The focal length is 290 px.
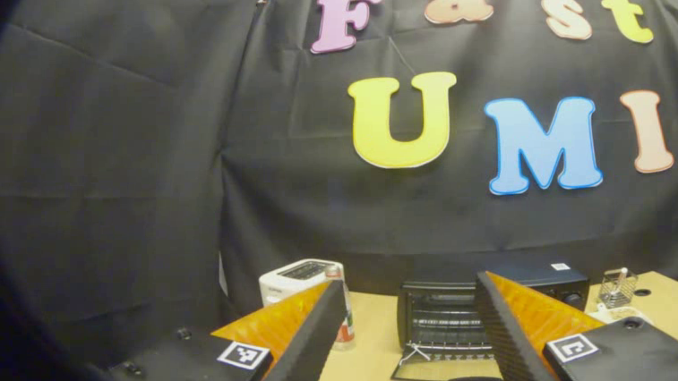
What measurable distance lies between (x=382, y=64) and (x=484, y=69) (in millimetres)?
350

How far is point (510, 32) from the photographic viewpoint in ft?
2.314

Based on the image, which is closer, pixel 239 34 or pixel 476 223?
pixel 476 223

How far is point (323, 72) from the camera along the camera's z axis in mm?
968

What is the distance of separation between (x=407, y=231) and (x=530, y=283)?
457mm

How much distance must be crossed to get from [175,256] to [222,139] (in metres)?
0.525

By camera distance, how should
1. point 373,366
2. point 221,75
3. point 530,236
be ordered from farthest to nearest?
point 221,75 > point 530,236 > point 373,366

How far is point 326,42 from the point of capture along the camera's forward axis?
0.994 m

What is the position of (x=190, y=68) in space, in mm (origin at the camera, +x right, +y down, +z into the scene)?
(-585, -476, 879)

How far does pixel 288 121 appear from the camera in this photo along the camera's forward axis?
996 millimetres

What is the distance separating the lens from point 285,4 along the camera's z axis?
1095 mm

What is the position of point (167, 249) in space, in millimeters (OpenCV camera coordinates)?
(-560, 229, 786)

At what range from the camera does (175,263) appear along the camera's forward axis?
0.807 m

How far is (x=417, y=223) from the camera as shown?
0.813 meters

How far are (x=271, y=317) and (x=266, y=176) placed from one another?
928 millimetres

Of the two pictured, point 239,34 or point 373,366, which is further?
point 239,34

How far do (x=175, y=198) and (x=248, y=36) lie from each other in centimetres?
87.7

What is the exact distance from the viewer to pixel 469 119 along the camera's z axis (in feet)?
2.499

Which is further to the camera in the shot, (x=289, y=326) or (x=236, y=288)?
(x=236, y=288)

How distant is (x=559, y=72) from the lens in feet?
2.090

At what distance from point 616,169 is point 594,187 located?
0.356 ft

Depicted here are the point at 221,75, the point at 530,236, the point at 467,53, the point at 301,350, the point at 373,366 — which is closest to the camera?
the point at 301,350

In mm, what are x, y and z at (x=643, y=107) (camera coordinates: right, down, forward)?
(976, -269, 488)
